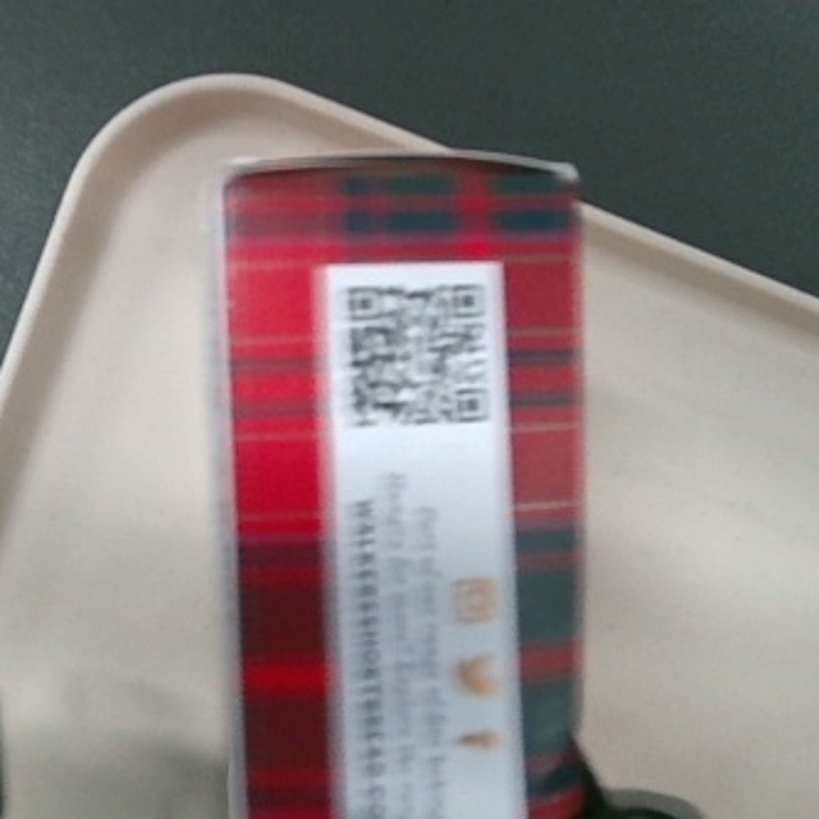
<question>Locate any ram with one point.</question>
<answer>no ram in this image</answer>
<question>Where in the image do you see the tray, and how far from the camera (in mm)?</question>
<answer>(803, 581), 219 mm</answer>
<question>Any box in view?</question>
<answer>yes</answer>
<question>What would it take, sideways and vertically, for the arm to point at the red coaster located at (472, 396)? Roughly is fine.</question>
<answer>can't see any red coaster</answer>
